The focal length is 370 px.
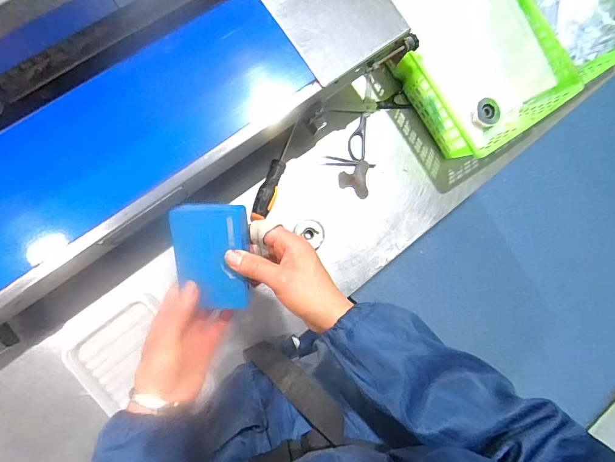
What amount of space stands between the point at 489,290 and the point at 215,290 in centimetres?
131.4

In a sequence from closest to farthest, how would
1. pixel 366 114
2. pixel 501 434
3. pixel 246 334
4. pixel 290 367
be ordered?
1. pixel 501 434
2. pixel 290 367
3. pixel 246 334
4. pixel 366 114

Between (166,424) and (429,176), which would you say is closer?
(166,424)

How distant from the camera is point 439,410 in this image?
313 mm

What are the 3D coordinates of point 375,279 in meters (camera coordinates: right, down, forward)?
(0.244, 0.174, 1.327)

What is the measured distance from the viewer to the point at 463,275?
4.594 feet

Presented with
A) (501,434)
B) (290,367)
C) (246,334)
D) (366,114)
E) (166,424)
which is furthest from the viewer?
(366,114)

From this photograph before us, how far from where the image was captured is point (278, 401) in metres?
0.392

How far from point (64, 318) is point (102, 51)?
0.367 m

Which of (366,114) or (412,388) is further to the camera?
(366,114)

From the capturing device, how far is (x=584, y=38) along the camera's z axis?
2.182ft

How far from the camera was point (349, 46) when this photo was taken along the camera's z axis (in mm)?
472

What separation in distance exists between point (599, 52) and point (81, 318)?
94.9 centimetres

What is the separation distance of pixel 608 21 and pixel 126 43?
0.801m

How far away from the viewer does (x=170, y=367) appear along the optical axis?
0.348 metres

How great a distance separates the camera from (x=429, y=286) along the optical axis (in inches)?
55.20

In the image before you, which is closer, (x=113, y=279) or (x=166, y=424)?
(x=166, y=424)

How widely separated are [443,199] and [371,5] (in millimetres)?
317

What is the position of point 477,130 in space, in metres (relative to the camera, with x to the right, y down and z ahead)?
(0.290, -0.171, 0.632)

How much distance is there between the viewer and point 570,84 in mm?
583

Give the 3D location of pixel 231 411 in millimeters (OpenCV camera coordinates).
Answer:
(-83, 197, 405)

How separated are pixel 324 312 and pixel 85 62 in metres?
0.386

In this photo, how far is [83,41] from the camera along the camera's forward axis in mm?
407
